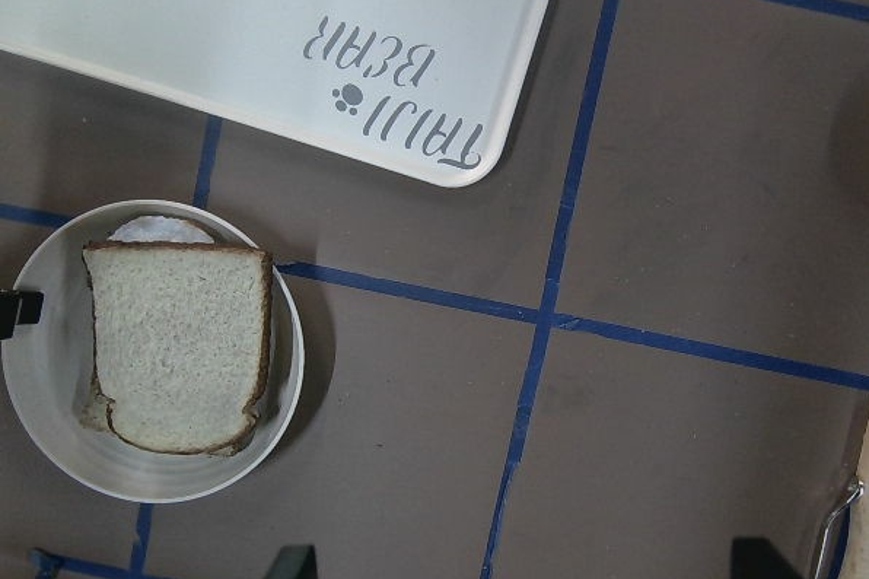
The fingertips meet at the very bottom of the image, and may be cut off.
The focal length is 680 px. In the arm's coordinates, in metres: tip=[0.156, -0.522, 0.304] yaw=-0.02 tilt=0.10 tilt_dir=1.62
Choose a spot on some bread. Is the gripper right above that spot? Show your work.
Bread: pixel (180, 308)
Where the gripper would land: (492, 391)
Gap right in the picture ≈ -0.195 m
Gap up in the picture ≈ 0.062 m
Picture right, in the arm's axes = (cos(yaw), sin(yaw)) = (cos(-0.02), sin(-0.02)) = (1.000, -0.020)
Picture up, in the arm's axes = (-sin(yaw), cos(yaw)) = (0.020, 1.000)
Move = gap right * picture right + gap up * picture up = -0.195 * (1.000, -0.020) + 0.062 * (0.020, 1.000) = (-0.194, 0.066) m
New position = tip + move = (0.156, -0.522) + (-0.194, 0.066) = (-0.038, -0.456) m
Length of the move = sqrt((-0.194)^2 + 0.066^2) = 0.205 m
Lined up (within 0.02 m)? 0.205 >= 0.02, so no
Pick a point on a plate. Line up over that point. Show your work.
Plate: pixel (50, 355)
Where the gripper would land: (492, 391)
Gap right in the picture ≈ -0.303 m
Gap up in the picture ≈ 0.033 m
Picture right, in the arm's axes = (cos(yaw), sin(yaw)) = (cos(-0.02), sin(-0.02)) = (1.000, -0.020)
Picture up, in the arm's axes = (-sin(yaw), cos(yaw)) = (0.020, 1.000)
Move = gap right * picture right + gap up * picture up = -0.303 * (1.000, -0.020) + 0.033 * (0.020, 1.000) = (-0.302, 0.039) m
New position = tip + move = (0.156, -0.522) + (-0.302, 0.039) = (-0.146, -0.483) m
Length of the move = sqrt((-0.302)^2 + 0.039^2) = 0.305 m
Lined up already (within 0.02 m)? 0.305 >= 0.02, so no
